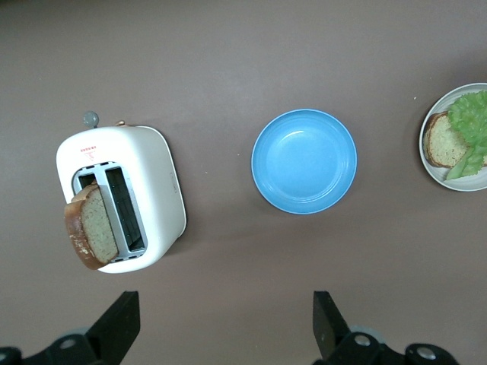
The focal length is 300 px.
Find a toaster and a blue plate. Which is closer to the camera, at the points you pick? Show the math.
Toaster: pixel (127, 159), depth ≈ 42.5 cm
Blue plate: pixel (305, 152), depth ≈ 57.2 cm
Comparison: 42.5 < 57.2
Closer to the camera: toaster
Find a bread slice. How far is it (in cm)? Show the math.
Location: (87, 220)
Edges: (78, 193), (101, 267)
Size in the image = √((101 − 78)² + (267 − 193)²) = 77 px
True size ≈ 10.4 cm
Depth = focal length × true size ÷ size in the image = 300 × 10.4 ÷ 77 = 40.5 cm
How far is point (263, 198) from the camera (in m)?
0.595
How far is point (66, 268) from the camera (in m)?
0.628
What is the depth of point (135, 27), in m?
0.546
